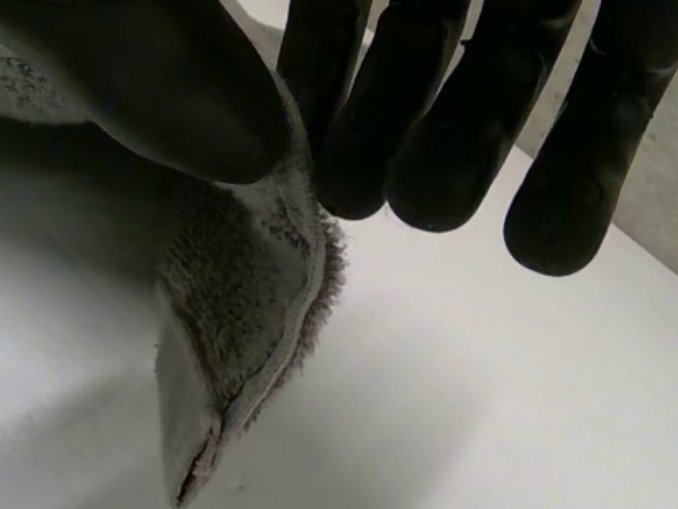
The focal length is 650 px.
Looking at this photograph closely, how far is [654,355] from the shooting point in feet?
1.336

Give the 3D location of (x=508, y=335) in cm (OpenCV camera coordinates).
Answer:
(8.5, 4.1, 32.1)

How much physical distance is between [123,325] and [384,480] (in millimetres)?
95

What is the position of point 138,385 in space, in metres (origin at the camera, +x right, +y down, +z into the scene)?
(-0.057, 0.037, 0.183)

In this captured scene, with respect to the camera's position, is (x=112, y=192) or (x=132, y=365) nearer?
(x=132, y=365)

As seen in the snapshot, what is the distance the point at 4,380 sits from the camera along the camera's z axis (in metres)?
0.162

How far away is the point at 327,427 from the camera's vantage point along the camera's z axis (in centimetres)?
20.9

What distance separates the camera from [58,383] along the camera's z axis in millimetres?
169

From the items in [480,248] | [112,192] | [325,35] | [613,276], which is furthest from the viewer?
[613,276]

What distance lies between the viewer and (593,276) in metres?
0.461

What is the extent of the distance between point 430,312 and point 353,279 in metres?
0.041

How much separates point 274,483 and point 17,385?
0.073m

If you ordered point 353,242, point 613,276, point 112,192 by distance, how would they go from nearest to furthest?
point 112,192
point 353,242
point 613,276

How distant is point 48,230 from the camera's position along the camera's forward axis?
0.207 m

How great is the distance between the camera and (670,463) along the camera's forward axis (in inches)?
12.23

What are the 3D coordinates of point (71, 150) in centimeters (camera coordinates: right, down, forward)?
(-9.9, -3.9, 24.2)

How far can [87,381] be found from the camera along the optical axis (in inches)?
6.87

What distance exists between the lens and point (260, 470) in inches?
7.20

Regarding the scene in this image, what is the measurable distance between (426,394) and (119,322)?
0.392 ft

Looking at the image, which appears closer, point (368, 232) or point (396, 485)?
point (396, 485)

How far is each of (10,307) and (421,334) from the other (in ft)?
0.537

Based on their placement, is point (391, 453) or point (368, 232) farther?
point (368, 232)

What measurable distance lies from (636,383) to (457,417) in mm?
163
